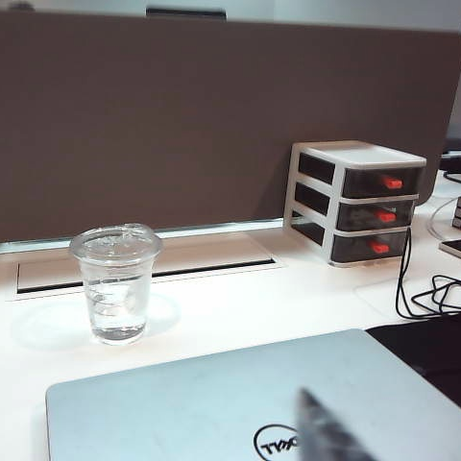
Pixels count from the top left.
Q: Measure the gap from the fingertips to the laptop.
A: My estimate: 28.9 cm.
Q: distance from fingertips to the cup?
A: It measures 33.6 cm.
